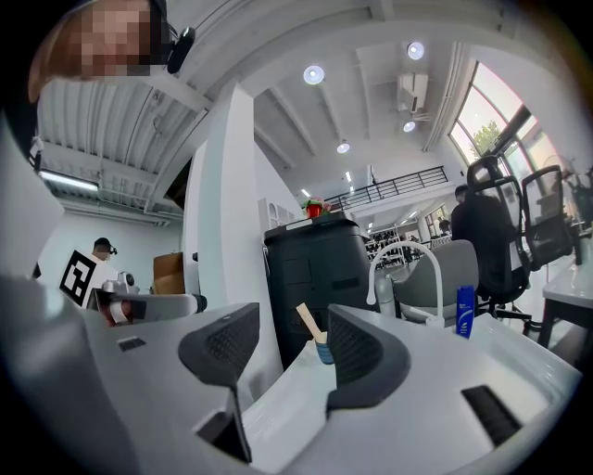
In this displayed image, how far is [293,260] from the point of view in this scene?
69.1 cm

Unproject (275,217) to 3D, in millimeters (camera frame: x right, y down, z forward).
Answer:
(-324, -280, 2215)

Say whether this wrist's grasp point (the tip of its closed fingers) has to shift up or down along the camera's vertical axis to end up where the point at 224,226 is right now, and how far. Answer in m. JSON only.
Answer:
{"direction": "up", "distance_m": 0.086}

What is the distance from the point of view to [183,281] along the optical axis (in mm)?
1199

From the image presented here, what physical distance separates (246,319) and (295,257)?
0.614 meters

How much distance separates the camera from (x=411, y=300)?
0.527 meters

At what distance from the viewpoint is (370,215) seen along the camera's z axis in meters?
5.417

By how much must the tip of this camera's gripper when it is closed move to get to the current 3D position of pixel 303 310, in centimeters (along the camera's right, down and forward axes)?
(3.4, 21.1, 34.7)

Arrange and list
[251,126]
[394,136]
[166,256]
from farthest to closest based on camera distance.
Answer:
[394,136], [166,256], [251,126]

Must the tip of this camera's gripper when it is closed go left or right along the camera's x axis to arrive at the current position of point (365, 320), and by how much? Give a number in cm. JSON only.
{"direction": "right", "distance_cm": 4.4}

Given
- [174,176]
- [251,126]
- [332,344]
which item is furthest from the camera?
[174,176]

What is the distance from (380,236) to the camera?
5414 millimetres

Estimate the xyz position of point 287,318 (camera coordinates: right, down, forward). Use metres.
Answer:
(-0.042, 0.432, 0.657)

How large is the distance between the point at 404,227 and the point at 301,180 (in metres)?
5.300

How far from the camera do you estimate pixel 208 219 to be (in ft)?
1.846

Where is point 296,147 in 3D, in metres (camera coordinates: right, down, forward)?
(0.049, -3.755, 5.463)

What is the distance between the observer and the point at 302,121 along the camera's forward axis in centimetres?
434.2

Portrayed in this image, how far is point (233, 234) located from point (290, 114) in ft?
17.597

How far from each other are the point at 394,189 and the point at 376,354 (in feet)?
21.996

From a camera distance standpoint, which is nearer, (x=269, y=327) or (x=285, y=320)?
(x=269, y=327)

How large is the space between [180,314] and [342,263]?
0.600m

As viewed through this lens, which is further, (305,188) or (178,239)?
(305,188)

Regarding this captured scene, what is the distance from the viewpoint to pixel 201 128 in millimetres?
1181

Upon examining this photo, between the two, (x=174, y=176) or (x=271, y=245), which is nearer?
(x=271, y=245)

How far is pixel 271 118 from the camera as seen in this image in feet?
13.129

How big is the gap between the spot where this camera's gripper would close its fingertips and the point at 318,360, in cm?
47.3

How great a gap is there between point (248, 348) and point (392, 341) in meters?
0.084
